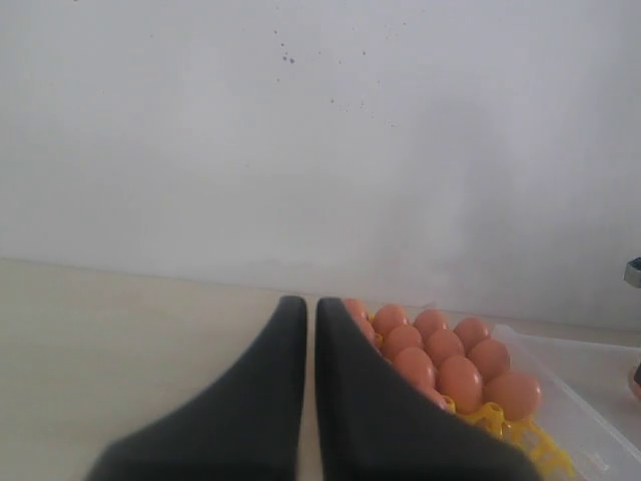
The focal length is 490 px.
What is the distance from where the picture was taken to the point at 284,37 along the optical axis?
60.2cm

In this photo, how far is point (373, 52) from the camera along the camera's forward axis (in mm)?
619

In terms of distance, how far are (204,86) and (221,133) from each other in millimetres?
62

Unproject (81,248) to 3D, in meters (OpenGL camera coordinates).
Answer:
(-0.322, -0.040, -0.676)

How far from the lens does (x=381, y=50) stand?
620 millimetres

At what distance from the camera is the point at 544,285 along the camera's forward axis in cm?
78.5

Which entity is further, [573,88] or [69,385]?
[573,88]

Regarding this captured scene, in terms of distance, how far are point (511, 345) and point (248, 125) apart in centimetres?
40.8

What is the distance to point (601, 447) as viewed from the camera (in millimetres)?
411

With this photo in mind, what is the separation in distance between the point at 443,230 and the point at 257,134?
0.306 m

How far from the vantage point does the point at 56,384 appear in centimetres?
44.4

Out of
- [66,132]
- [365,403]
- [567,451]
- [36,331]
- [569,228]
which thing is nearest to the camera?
[365,403]

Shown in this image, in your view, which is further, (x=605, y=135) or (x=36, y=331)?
(x=605, y=135)

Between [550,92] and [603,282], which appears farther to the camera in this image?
[603,282]

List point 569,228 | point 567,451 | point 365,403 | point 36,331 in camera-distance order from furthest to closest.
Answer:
point 569,228 > point 36,331 > point 567,451 > point 365,403

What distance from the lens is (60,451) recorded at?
0.379 m

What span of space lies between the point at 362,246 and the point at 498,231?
0.675 ft

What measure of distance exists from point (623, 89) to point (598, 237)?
0.223m

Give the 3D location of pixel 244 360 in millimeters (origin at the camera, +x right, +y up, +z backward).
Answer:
(-12, -24, -84)

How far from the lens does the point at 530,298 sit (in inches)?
31.16

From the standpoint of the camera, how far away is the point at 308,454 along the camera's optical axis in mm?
396

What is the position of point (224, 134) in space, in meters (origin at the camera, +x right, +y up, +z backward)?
(-0.122, 0.109, -0.643)

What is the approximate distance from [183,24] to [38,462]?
46.4cm
